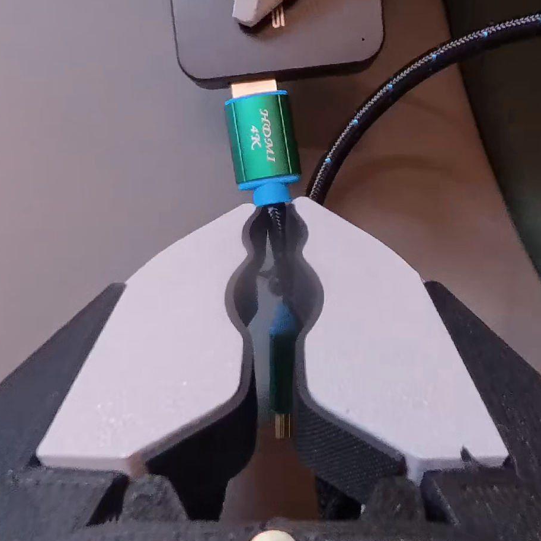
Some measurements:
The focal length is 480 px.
sensor-to-pixel (389,485) distance	6.2 cm.
sensor-to-pixel (472,110) distance	23.9 cm.
sensor-to-pixel (292,74) distance	13.5 cm.
